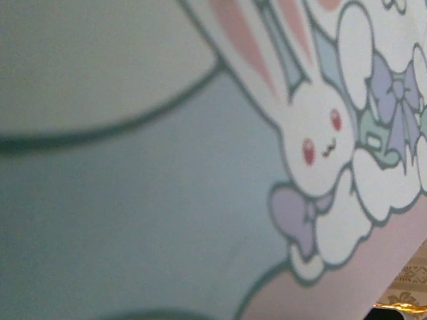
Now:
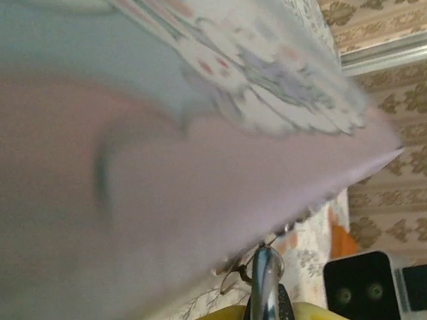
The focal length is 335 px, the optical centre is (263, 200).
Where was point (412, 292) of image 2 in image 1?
moved
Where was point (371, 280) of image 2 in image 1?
moved
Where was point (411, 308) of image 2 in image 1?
moved
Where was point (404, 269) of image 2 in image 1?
moved
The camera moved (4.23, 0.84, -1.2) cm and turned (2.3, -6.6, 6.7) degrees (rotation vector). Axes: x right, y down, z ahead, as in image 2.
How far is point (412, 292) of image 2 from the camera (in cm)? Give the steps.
Match in image 1: it moved, so can't triangulate
Depth ≈ 17.3 cm
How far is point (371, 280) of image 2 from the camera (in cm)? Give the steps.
Match in image 1: it moved, so can't triangulate
Depth ≈ 17.8 cm
